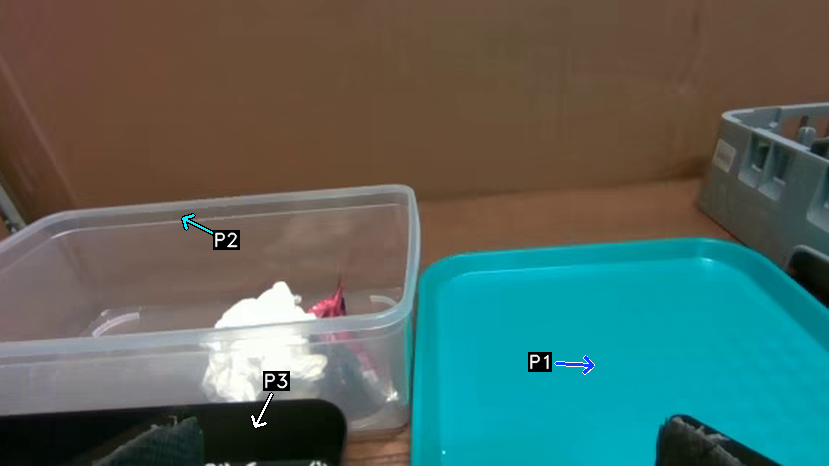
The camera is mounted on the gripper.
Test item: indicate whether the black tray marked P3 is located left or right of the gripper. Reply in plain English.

It's left for the black tray marked P3.

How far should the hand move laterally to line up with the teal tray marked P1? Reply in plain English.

Looks like 11.4 centimetres to the right.

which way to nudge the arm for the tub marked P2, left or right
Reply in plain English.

Pretty sure it's left.

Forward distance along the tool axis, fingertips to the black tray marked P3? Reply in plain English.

About 13.3 centimetres.

